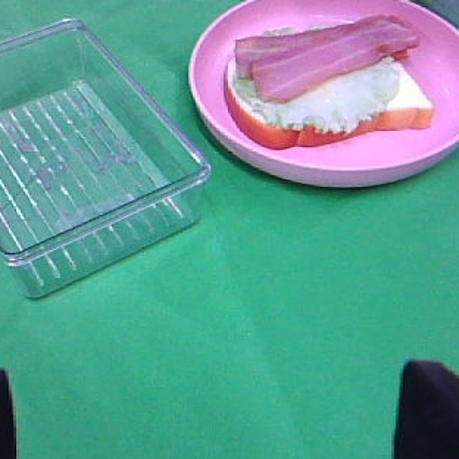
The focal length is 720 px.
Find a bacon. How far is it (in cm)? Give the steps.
Location: (294, 65)
Edge pixels: (249, 72), (418, 42)
Apparent span = √((418 - 249)² + (72 - 42)²) = 172 px
Actual span ≈ 13.2 cm
Depth = focal length × actual span / apparent span = 720 × 13.2 / 172 = 55.3 cm
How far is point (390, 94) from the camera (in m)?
0.510
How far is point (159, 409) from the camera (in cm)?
38.8
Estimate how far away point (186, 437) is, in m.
0.378
